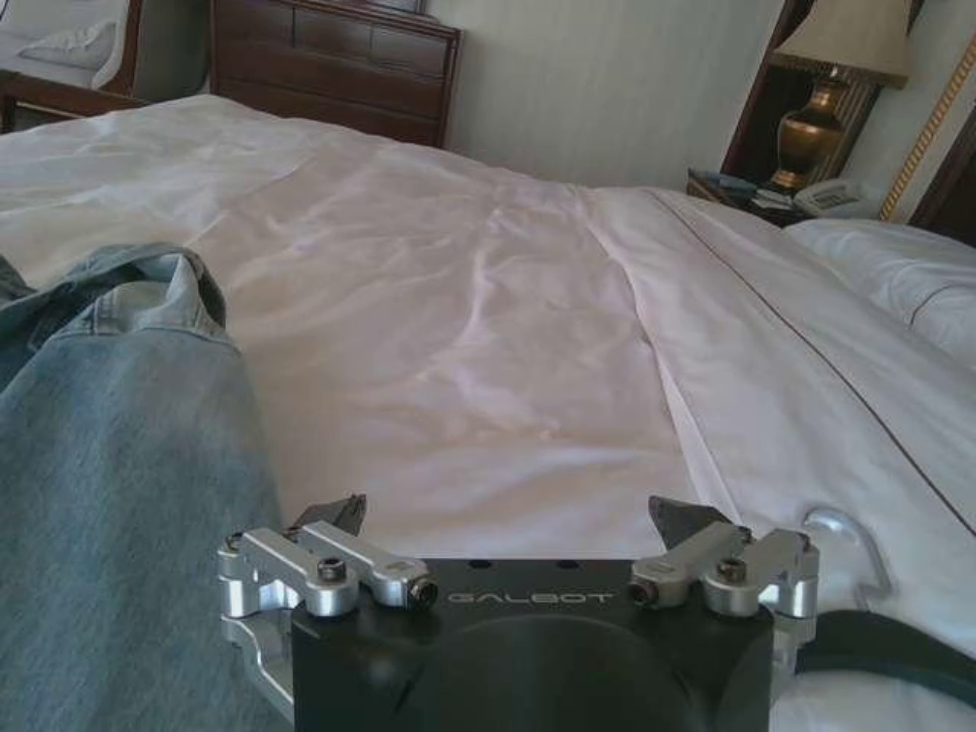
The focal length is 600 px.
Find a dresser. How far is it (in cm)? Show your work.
Position in the image: (368, 67)
Edge pixels: (214, 36), (451, 85)
Apparent span = √((451 - 214)² + (85 - 36)²) = 242 px
Actual span ≈ 114.0 cm
Distance = focal length · actual span / apparent span = 600 · 114.0 / 242 = 282.6 cm
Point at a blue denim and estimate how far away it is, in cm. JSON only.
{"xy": [133, 458], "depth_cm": 31.2}
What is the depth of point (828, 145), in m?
2.140
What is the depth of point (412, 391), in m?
0.579
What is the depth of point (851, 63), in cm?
191.5
